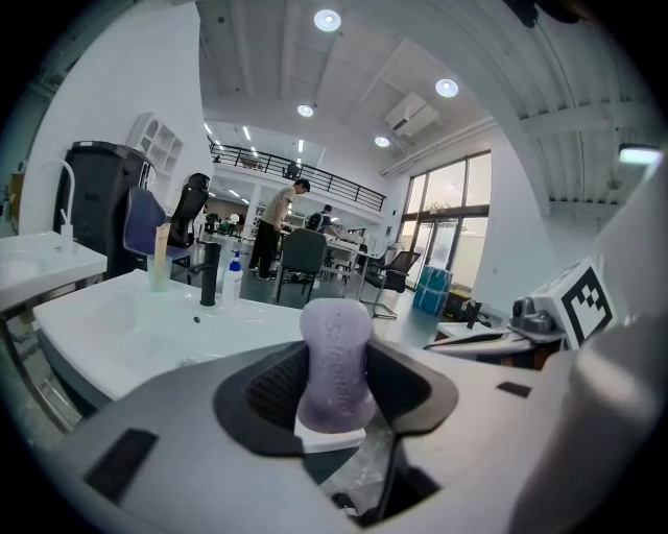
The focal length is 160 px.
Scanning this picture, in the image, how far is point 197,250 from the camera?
7.872 feet

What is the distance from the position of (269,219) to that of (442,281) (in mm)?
3136

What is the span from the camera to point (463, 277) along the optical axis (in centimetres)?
320.2

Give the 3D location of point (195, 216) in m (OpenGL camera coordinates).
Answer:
(-1.545, 0.567, -1.392)

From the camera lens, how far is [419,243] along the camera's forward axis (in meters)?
4.654

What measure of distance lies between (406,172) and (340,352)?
6.810 m

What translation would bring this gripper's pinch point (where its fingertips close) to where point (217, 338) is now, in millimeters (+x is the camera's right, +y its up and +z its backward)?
(-257, -101, -168)

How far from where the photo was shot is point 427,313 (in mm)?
2708

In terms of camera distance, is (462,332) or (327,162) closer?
(462,332)

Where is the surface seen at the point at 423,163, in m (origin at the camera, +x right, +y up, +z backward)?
(3.044, 3.531, -4.367)

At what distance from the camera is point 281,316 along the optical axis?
1.422 feet

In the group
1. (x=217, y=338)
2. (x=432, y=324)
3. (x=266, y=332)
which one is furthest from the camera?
(x=432, y=324)

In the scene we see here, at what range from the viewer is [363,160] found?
16.503 feet

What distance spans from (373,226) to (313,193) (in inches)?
104.00

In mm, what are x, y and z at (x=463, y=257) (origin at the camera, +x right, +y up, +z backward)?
(3280, 246, -3308)

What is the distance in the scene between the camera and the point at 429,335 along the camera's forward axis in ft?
5.748

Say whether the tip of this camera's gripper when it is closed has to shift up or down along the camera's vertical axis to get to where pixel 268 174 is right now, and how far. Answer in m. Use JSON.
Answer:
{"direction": "up", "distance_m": 3.110}

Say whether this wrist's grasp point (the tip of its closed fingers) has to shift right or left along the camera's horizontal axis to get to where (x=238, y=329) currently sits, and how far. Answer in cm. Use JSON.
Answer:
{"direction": "left", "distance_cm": 23.5}

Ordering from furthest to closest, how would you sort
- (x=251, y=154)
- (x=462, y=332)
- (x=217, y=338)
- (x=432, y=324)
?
(x=251, y=154) → (x=432, y=324) → (x=462, y=332) → (x=217, y=338)

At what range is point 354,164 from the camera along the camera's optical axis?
16.692 ft

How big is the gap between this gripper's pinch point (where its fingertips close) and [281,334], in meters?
0.311

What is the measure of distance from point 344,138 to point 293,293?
552.2 centimetres

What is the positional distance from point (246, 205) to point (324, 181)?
2912 mm

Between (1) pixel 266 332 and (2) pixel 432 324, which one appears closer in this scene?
(1) pixel 266 332

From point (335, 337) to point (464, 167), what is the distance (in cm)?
565.8

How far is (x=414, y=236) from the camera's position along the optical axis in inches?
187.24

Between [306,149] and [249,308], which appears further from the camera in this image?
[306,149]
